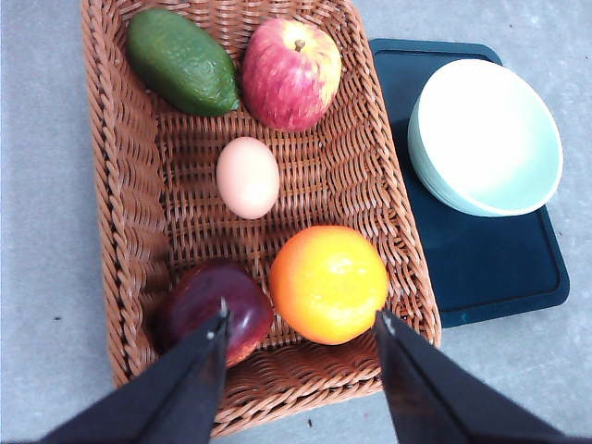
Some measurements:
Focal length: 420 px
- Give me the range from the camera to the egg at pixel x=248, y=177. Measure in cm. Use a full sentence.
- The distance from the camera to the egg at pixel x=248, y=177 is 28.0 cm.
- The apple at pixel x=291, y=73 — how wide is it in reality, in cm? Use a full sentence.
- The apple at pixel x=291, y=73 measures 6.9 cm across.
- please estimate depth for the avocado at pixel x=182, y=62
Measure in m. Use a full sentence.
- From the viewpoint of this photo, the avocado at pixel x=182, y=62 is 0.275 m away.
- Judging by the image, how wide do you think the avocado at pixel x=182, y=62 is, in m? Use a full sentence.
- To fit around the avocado at pixel x=182, y=62, the fingers should spread 0.054 m.
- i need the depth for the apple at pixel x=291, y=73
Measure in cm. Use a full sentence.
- In camera coordinates, the apple at pixel x=291, y=73 has a depth of 27.7 cm.
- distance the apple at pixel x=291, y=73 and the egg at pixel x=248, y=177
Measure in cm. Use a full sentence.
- The distance of the apple at pixel x=291, y=73 from the egg at pixel x=248, y=177 is about 7.4 cm.
